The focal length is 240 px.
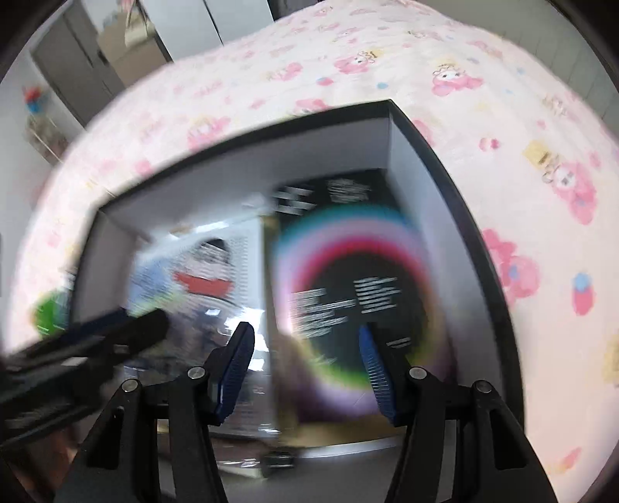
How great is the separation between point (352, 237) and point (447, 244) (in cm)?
7.0

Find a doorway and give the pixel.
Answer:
[96, 57]

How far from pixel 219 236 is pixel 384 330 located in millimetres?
149

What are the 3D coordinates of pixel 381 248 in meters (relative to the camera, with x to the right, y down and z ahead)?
(0.053, -0.011, 0.163)

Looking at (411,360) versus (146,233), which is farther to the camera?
(146,233)

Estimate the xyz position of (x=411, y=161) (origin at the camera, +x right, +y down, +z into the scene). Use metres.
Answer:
(0.072, -0.071, 0.143)

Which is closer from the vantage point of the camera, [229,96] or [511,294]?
[511,294]

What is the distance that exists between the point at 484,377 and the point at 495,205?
0.489 ft

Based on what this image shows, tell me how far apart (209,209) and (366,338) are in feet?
0.601

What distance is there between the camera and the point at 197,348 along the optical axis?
15.9 cm

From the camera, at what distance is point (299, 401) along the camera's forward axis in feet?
0.433

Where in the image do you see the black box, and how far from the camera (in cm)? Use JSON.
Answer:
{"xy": [347, 271], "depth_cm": 16.1}

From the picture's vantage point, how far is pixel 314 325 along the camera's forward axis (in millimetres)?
151

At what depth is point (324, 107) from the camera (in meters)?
0.288

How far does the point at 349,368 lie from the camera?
0.445 feet

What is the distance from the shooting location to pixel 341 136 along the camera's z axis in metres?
0.161

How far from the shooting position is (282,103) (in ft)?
1.029

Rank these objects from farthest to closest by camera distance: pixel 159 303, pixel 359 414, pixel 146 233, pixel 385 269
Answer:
pixel 146 233 > pixel 159 303 > pixel 385 269 > pixel 359 414

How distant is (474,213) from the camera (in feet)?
0.539
